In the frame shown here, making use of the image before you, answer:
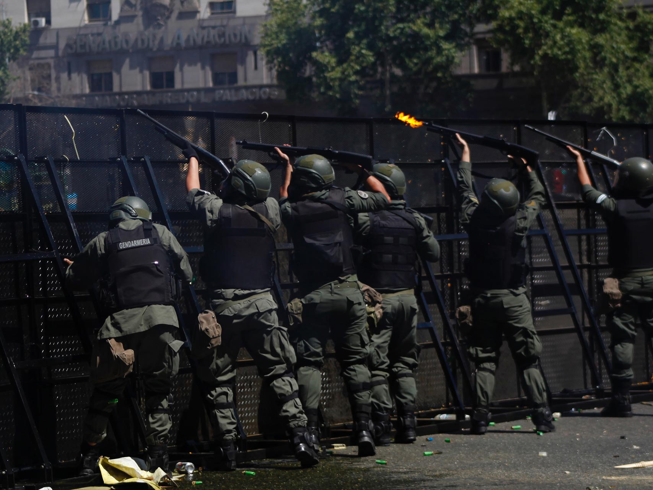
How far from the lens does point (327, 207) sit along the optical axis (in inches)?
567

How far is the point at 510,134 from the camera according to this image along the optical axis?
19.2 m

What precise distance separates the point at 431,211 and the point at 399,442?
3.30 metres

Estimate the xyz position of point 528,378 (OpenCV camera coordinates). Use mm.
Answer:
(1682, 1114, 16257)

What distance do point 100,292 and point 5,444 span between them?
1.29m

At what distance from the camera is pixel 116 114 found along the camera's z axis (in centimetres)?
1461

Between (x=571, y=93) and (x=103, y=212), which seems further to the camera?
(x=571, y=93)

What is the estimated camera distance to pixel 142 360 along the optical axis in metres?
12.7

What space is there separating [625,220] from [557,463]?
4983 mm

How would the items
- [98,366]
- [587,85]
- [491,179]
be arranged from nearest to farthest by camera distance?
[98,366] → [491,179] → [587,85]

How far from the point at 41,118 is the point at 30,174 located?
1.54ft

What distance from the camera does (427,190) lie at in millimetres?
18058

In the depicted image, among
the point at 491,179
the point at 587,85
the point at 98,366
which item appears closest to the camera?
the point at 98,366

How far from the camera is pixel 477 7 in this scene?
69785 millimetres

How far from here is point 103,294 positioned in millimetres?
12648

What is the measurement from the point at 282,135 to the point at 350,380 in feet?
8.95

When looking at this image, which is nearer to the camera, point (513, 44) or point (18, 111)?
point (18, 111)

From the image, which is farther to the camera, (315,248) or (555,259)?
(555,259)

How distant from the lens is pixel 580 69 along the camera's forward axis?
65582 millimetres

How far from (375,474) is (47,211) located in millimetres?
3038

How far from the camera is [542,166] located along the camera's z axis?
19661 mm

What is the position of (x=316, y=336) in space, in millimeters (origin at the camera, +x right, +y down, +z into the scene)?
(-76, 676, 14415)

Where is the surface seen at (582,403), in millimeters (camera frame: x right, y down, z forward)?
(2427, 1503, 18503)
